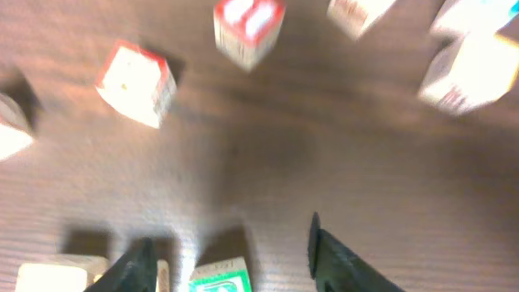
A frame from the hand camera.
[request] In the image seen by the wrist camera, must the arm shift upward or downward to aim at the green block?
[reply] Down.
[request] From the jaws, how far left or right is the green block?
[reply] Left by 0.3 cm.
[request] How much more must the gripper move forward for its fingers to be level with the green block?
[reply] 3.0 cm.
